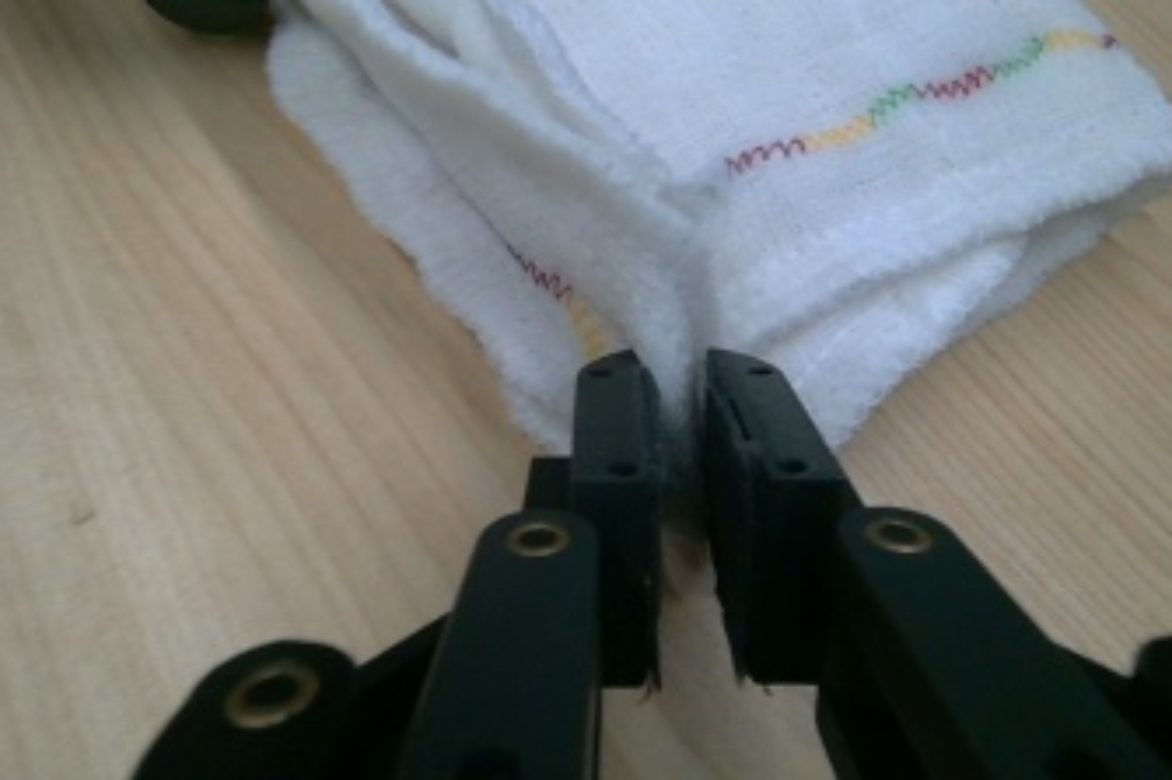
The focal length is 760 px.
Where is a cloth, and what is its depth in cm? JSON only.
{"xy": [767, 148], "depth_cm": 11.8}
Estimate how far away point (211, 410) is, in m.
0.116
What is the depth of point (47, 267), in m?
0.122
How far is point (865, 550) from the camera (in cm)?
6.6
